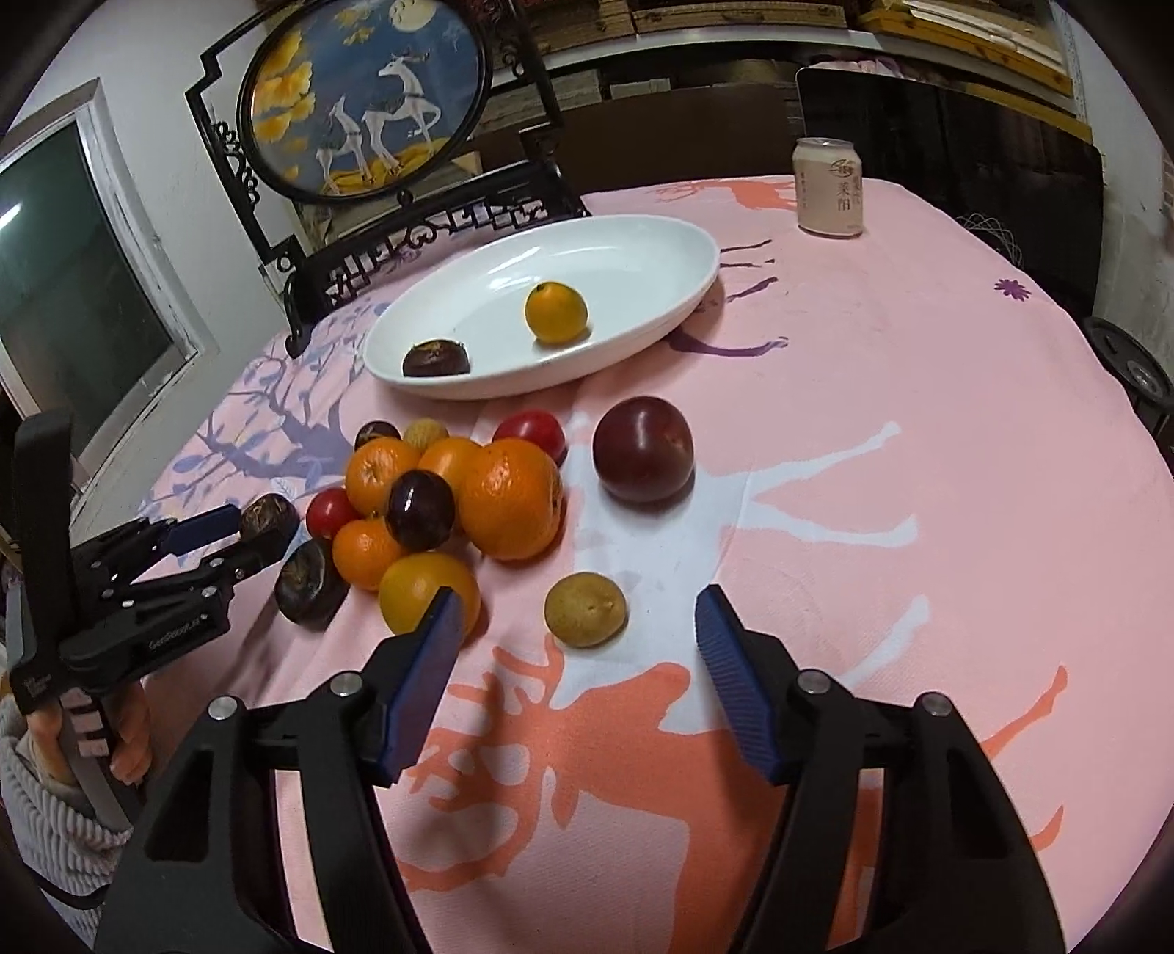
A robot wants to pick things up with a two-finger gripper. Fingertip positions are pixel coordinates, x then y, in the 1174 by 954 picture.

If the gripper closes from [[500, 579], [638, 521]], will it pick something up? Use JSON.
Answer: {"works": false, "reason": "misses"}

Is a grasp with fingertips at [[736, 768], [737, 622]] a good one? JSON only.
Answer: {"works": false, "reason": "misses"}

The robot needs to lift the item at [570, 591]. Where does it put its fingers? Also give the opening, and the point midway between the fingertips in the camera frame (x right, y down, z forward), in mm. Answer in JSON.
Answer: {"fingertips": [[585, 676], [591, 564]], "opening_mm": 42, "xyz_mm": [3, 46, 146]}

